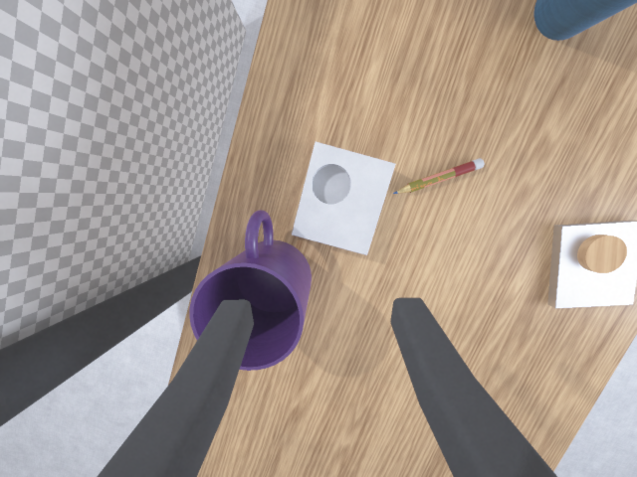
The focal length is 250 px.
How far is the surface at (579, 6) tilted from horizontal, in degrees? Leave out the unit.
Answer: 84
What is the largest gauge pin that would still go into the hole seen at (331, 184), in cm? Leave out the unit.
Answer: 4
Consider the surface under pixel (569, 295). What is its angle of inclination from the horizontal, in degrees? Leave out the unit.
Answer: 0
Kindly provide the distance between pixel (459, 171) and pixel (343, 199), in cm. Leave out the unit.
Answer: 12
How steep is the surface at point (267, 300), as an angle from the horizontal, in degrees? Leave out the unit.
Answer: 0
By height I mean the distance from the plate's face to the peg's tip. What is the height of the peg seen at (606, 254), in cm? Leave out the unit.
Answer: 1
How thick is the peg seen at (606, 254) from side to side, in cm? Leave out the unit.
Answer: 4
